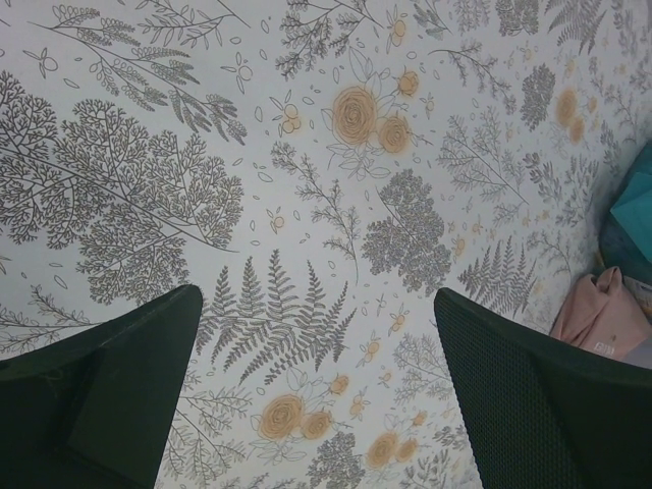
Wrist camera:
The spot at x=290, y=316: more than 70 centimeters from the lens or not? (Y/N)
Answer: N
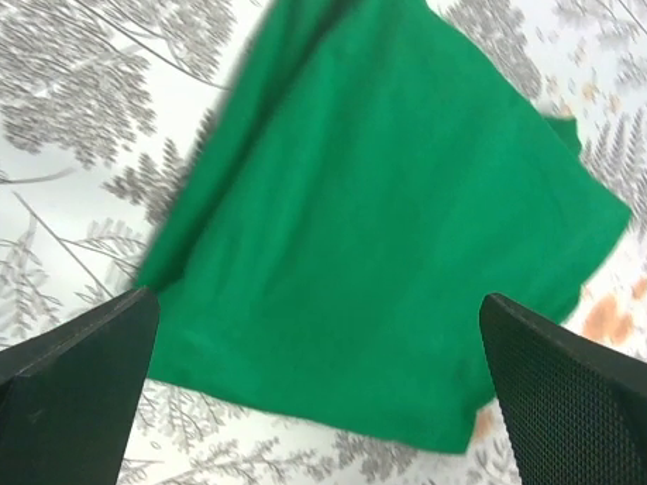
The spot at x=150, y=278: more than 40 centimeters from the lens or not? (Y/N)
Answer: N
